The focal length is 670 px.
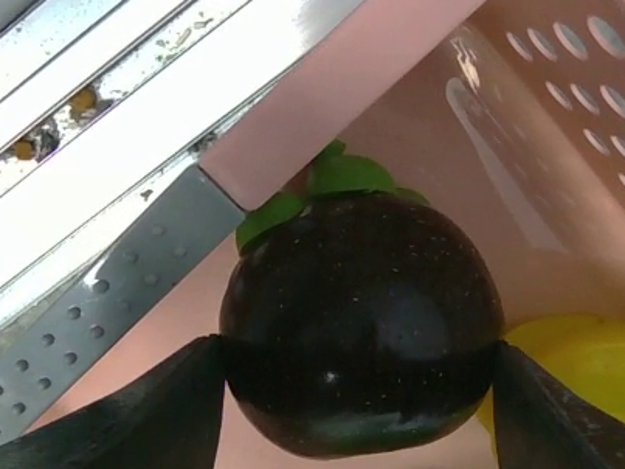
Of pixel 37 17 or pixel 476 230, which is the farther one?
pixel 37 17

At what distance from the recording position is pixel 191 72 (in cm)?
19.6

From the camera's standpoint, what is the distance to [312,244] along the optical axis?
0.128 metres

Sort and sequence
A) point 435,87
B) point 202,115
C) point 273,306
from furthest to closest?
point 202,115 > point 435,87 > point 273,306

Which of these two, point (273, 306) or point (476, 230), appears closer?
point (273, 306)

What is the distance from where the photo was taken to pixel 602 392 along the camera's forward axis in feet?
0.512

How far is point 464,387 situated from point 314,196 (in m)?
0.051

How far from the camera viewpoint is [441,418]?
12.7cm

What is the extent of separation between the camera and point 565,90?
0.148 meters

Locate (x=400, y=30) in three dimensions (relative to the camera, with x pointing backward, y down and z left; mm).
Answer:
(-101, -30, -13)

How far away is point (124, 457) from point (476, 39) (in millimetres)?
130

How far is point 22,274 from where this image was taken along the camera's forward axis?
21.2cm

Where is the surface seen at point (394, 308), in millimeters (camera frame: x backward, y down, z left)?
(-122, 14, -15)

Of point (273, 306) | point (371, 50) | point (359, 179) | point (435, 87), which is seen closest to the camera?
point (371, 50)

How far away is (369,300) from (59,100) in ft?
0.409

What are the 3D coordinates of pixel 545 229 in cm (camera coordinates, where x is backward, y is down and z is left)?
(-18.5, -0.2, -6.6)

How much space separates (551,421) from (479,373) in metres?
0.036

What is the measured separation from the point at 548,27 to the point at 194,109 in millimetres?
105

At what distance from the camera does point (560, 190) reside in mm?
181

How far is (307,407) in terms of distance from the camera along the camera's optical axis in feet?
0.406

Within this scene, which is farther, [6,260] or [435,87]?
[6,260]

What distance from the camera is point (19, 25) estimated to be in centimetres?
20.8
